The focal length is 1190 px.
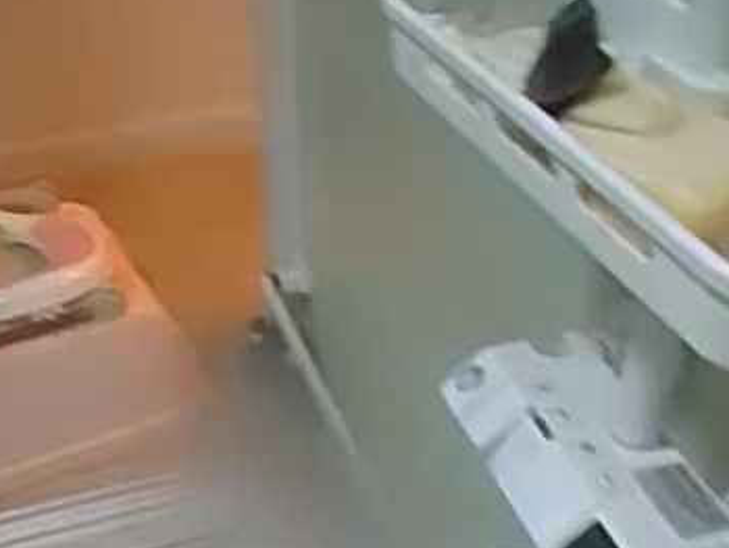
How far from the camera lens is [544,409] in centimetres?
63.1

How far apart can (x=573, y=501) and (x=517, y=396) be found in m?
0.07

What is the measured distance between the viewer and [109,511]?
155.9cm

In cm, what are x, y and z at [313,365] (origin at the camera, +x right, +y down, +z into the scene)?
(-6.4, 11.6, 149.6)

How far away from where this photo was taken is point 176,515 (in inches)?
61.79

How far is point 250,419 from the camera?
63.04 inches

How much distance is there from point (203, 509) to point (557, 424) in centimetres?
103.7

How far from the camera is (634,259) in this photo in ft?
1.36

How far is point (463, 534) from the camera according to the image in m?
1.51

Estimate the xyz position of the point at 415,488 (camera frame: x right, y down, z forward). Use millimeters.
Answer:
(68, 284, 1565)

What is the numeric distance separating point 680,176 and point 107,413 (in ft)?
4.06

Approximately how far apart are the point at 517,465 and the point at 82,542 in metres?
1.06

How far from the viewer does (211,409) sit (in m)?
1.60

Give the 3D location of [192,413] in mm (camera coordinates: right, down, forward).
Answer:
(-232, 189, 1594)

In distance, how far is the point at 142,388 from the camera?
1574 millimetres

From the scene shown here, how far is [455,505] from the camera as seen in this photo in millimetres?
1540
